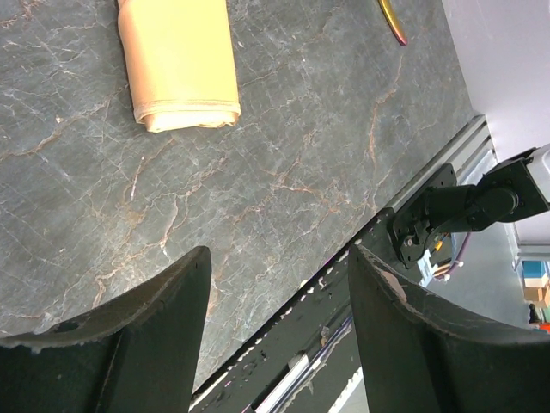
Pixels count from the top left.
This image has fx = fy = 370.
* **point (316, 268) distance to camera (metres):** 0.372
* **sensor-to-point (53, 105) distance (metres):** 0.233
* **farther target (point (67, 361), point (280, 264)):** point (280, 264)
